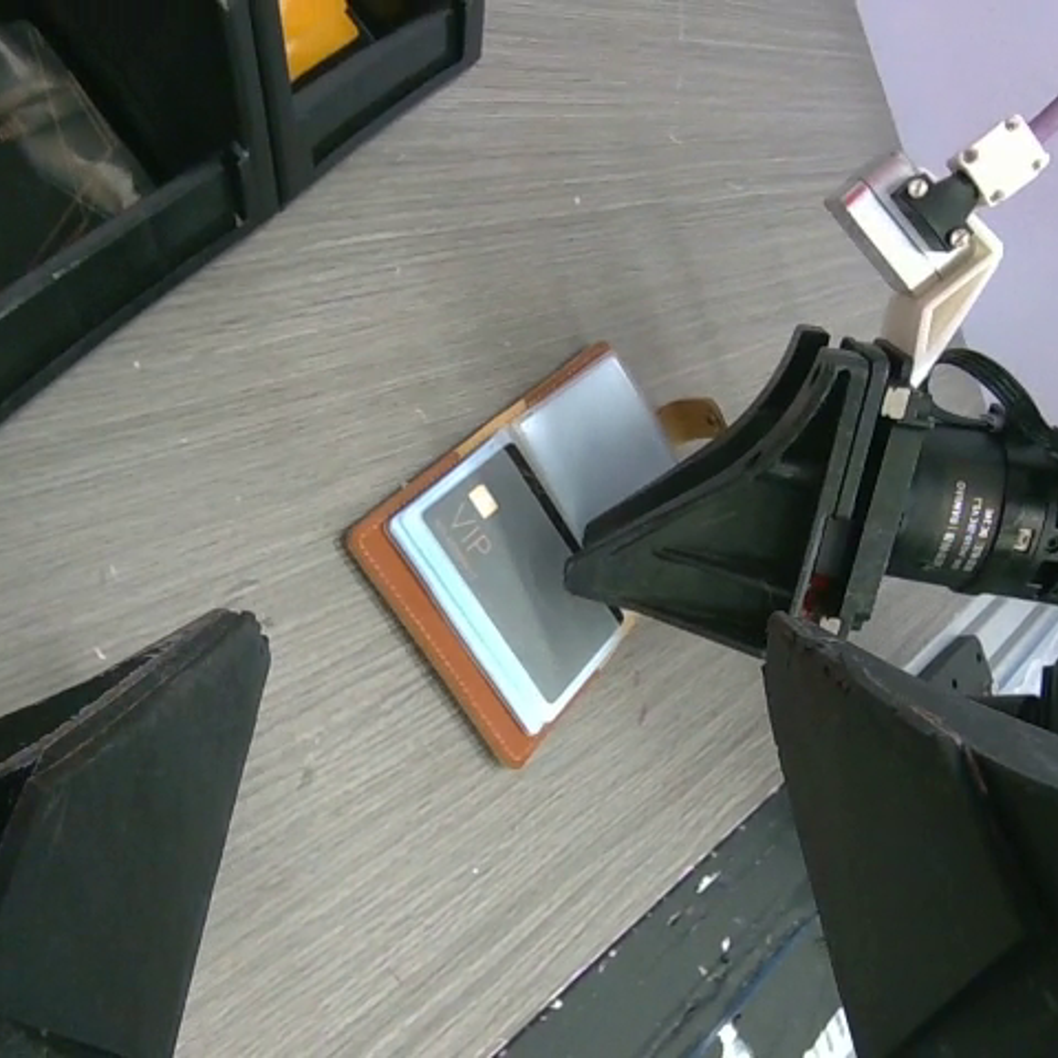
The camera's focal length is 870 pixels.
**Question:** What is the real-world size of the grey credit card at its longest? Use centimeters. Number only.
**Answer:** 8.3

